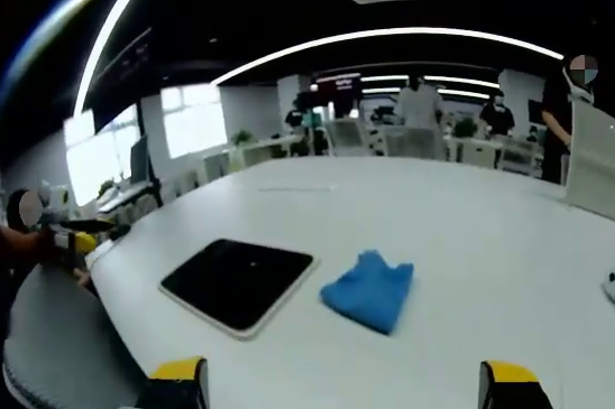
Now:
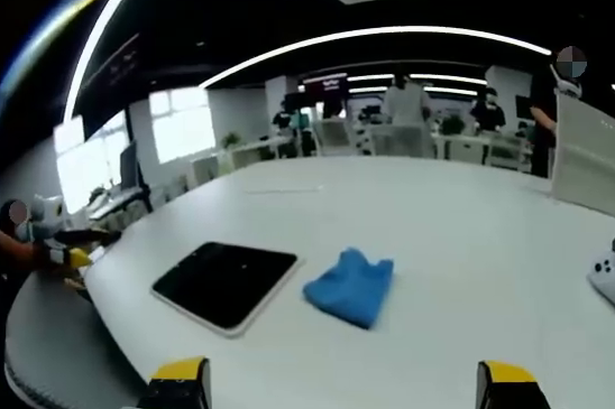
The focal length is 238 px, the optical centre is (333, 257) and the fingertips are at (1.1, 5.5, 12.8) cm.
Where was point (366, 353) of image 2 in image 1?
[380, 358]
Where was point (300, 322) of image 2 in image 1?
[316, 325]
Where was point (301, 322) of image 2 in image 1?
[317, 325]
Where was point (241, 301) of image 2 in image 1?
[254, 302]
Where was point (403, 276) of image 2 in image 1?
[422, 280]
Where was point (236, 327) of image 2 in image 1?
[249, 329]
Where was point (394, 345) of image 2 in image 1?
[410, 351]
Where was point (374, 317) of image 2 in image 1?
[393, 322]
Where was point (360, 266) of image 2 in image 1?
[379, 269]
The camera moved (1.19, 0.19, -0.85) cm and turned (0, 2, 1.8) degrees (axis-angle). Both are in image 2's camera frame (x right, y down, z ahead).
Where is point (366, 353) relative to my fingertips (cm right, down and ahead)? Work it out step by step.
Same point in image 1: (380, 358)
Lens distortion: too large to triangulate
Estimated depth ≈ 20.8 cm
Right of the camera ≈ 3.1 cm
Down from the camera ≈ 9.0 cm
Offset = (right, down, depth) - fingertips = (3.1, 9.0, 20.8) - (1.1, 5.5, 12.8) = (2.0, 3.5, 8.0) cm
Between the fingers? no
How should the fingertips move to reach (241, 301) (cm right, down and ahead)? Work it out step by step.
Same point in image 1: (254, 302)
Lens distortion: small
Without the rotation = (254, 302) rotated by (0, -2, -1.8) degrees = (246, 305)
Parallax in x = 246 - 241 = 5 px, too small to triangulate
Estimated depth ≈ 27.4 cm
Right of the camera ≈ -11.3 cm
Down from the camera ≈ 5.5 cm
Offset = (right, down, depth) - fingertips = (-11.3, 5.5, 27.4) - (1.1, 5.5, 12.8) = (-12.4, 0.0, 14.6) cm
Between the fingers? no
